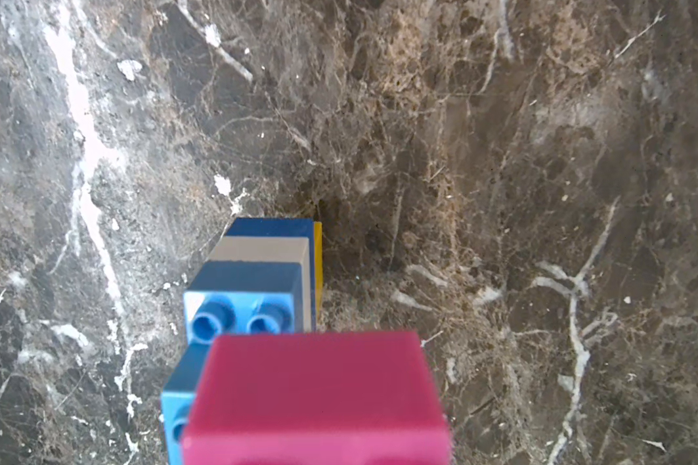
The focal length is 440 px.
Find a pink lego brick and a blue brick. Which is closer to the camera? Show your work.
Pink lego brick: at (318, 443), depth ≈ 5.9 cm
Blue brick: at (239, 295), depth ≈ 12.4 cm
Compare the depths: 5.9 < 12.4
Closer: pink lego brick
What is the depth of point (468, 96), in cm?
20.5
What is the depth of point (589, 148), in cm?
21.3
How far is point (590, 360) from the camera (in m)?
0.250
